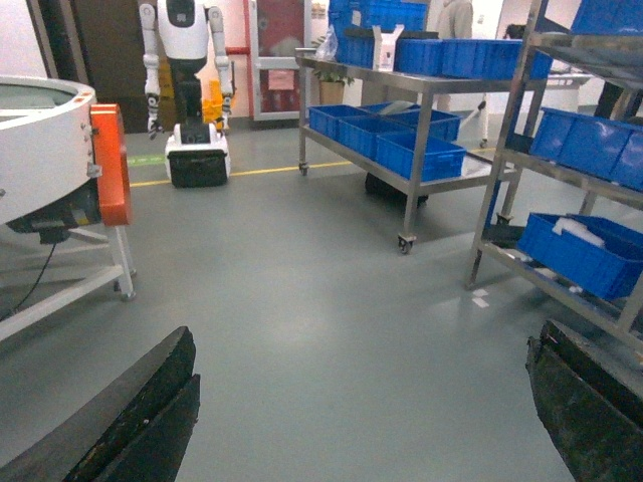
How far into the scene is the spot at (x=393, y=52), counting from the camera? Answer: It's about 2.39 meters away.
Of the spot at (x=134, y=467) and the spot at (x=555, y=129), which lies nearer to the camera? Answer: Looks like the spot at (x=134, y=467).
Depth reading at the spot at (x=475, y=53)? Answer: Depth: 1.99 meters.
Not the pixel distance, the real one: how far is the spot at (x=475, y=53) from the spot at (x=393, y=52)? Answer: Close to 0.56 meters.
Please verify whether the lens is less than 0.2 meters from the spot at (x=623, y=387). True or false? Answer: True
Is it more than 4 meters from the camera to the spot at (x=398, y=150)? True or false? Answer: False
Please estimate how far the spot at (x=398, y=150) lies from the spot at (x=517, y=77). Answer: Around 0.79 meters, point to point.
